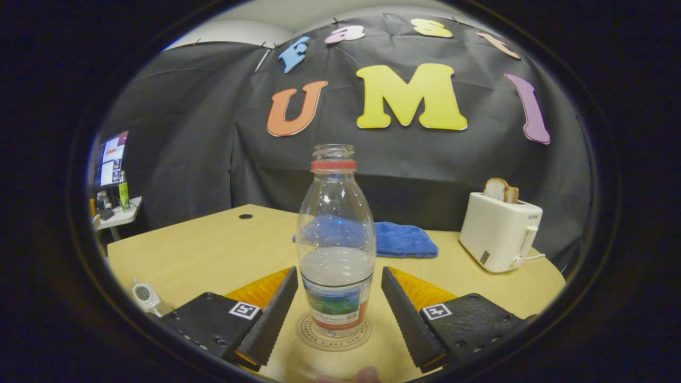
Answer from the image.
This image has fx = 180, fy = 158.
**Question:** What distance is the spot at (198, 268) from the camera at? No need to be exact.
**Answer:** approximately 229 mm

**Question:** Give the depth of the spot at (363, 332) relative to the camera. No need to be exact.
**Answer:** approximately 148 mm

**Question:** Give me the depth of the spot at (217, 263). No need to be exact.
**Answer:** approximately 260 mm

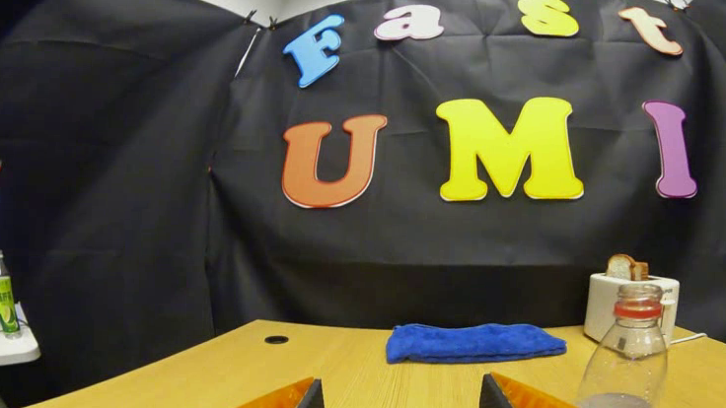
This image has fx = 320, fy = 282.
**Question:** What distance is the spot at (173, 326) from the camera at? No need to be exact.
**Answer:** approximately 692 mm

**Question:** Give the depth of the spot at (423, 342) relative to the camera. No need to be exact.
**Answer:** approximately 497 mm

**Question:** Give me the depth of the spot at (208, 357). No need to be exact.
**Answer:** approximately 444 mm

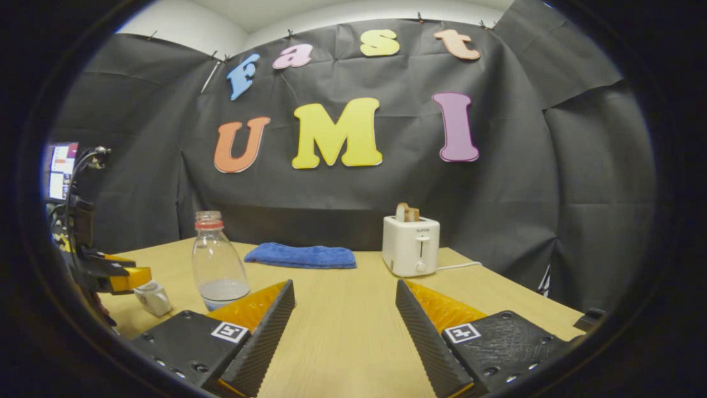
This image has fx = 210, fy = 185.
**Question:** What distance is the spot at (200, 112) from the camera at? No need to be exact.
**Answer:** approximately 982 mm

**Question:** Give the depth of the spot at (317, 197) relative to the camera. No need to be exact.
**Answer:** approximately 808 mm

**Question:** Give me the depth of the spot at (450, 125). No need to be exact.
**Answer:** approximately 699 mm

